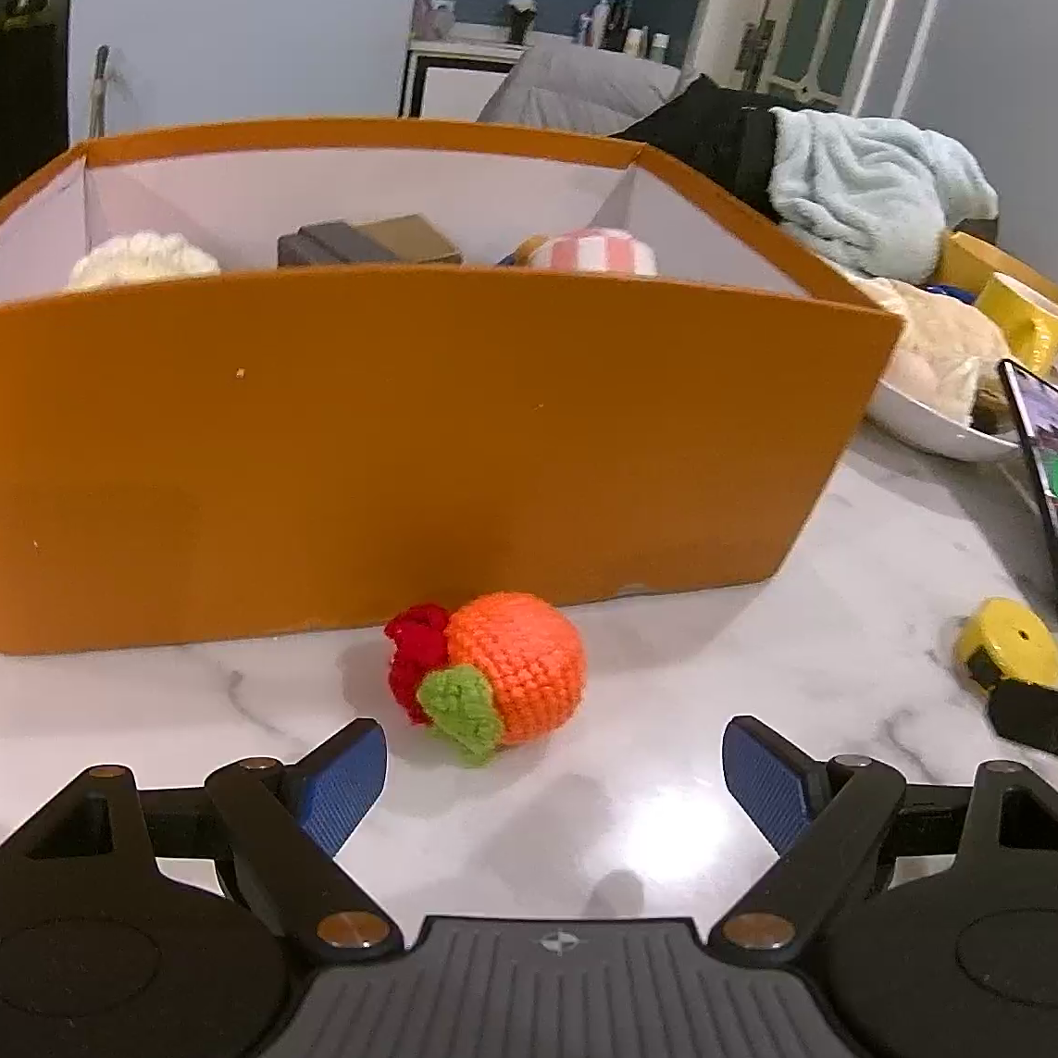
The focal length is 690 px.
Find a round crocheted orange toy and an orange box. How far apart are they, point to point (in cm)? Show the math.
Round crocheted orange toy: at (489, 673), depth ≈ 16.9 cm
Orange box: at (257, 447), depth ≈ 15.3 cm
Difference across the image ≈ 7.7 cm
Depth difference = 16.9 - 15.3 = 1.6 cm
Total distance = √(difference across the image² + depth difference²) = √(7.7² + 1.6²) = 7.9 cm
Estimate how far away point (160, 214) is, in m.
0.265
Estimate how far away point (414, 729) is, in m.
0.192
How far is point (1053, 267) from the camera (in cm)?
77.3
